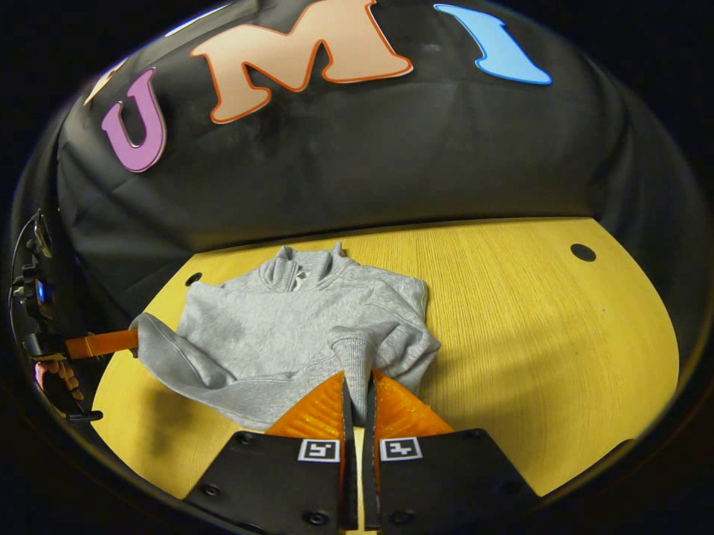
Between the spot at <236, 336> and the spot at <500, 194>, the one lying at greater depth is the spot at <500, 194>.
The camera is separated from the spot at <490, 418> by 14.2 cm.
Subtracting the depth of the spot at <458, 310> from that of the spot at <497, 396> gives -9.5 cm.
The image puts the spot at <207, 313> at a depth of 30.9 cm.
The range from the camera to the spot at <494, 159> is 32.9 cm.
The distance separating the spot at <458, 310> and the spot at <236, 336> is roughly 28.7 cm.
